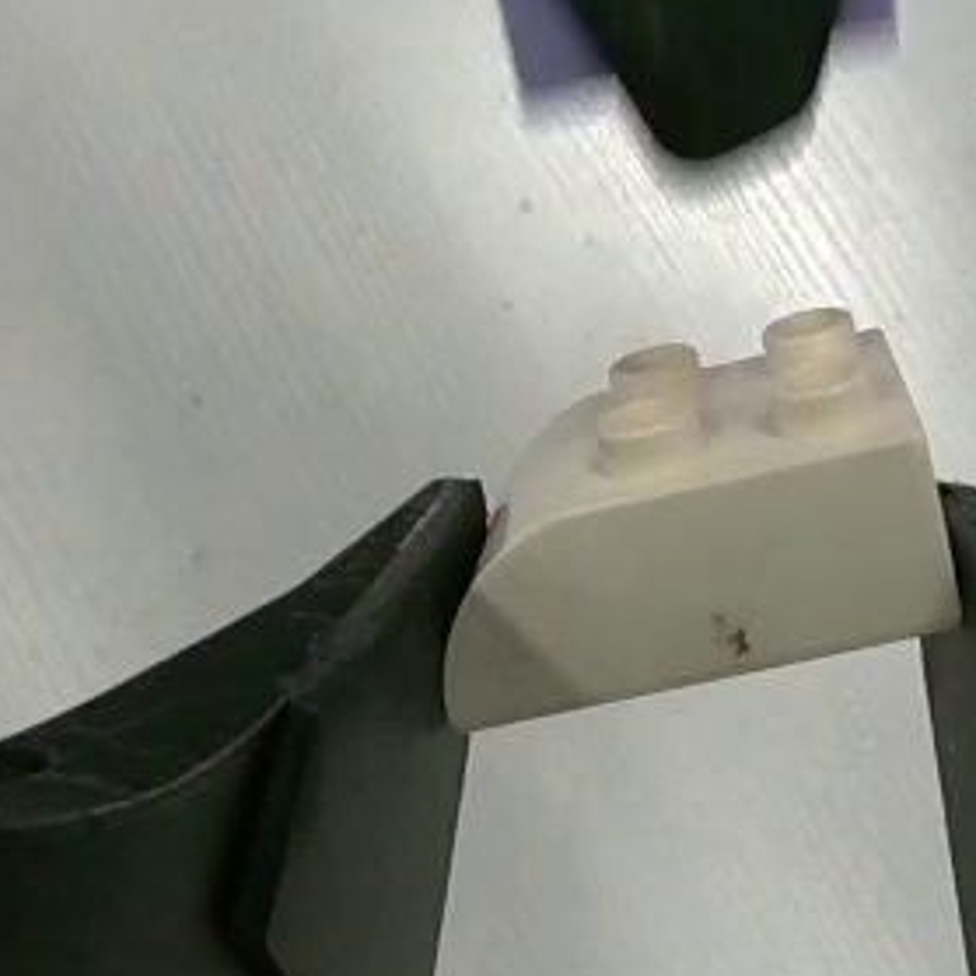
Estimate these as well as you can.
Determine the physical width of the white sloped two-stud lego at pixel (715, 519).
=> 3.9cm
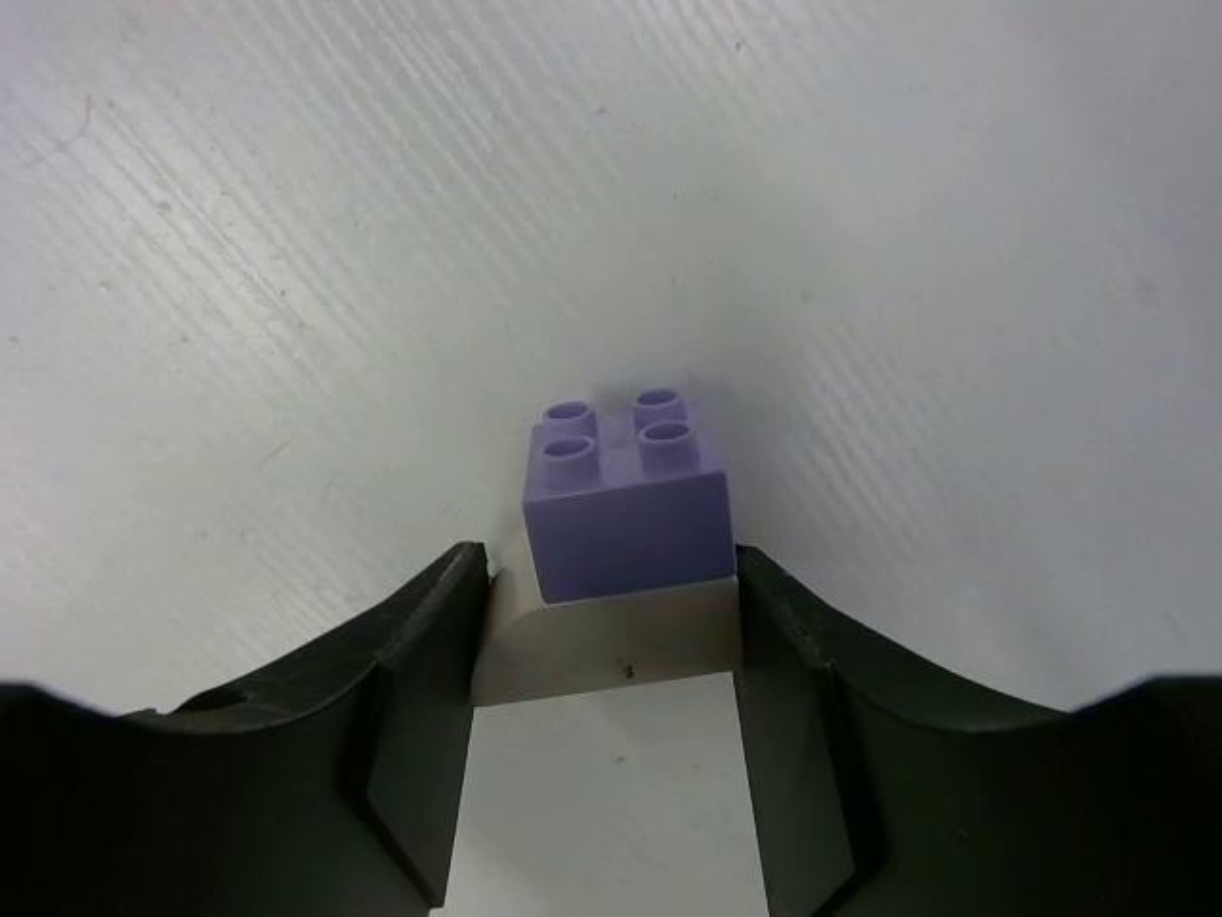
Determine the physical width of the purple lego at pixel (625, 497).
=> 3.1cm
